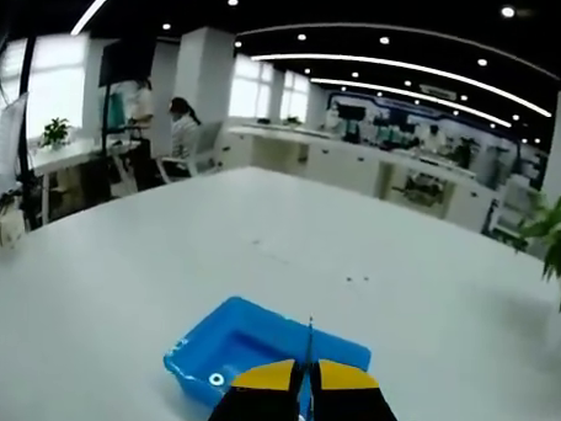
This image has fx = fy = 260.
Input: What's the length of the vector from the container seen at column 203, row 371 to point column 228, row 89?
1: 477.6 centimetres
2: 243.9 centimetres
Output: 1
Input: From where this photo was taken, how far away is point column 197, row 352?
1: 23.0 centimetres
2: 50.1 centimetres
Output: 1
Input: Tell me the distance from the viewpoint to the container seen at column 203, row 371.
1: 15.7 centimetres
2: 22.8 centimetres
Output: 2
Input: Please tell me the depth of point column 279, row 331 as seen from the camera.
1: 12.9 centimetres
2: 26.2 centimetres
Output: 2
Input: I want to know how far point column 410, row 250 is from the camera.
1: 55.6 centimetres
2: 39.3 centimetres
3: 78.7 centimetres
Output: 1
Input: Distance between point column 279, row 331 and point column 400, row 364 please
1: 43.0 centimetres
2: 26.1 centimetres
3: 9.6 centimetres
4: 15.8 centimetres
Output: 4
Input: does point column 228, row 89 sit further than 230 centimetres away from the lens
1: No
2: Yes
Output: 2
Input: How far does the camera sit from point column 415, row 245?
1: 58.1 centimetres
2: 117.4 centimetres
Output: 1
